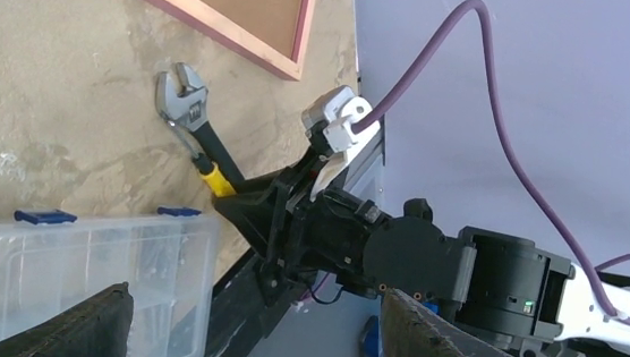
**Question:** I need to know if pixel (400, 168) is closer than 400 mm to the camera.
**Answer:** no

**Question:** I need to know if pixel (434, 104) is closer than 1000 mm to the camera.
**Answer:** yes

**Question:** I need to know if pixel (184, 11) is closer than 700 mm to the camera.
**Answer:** yes

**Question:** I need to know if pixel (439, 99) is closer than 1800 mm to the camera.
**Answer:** yes

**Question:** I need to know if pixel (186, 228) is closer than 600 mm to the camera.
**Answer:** yes

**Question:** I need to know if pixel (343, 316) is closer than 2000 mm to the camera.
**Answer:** yes

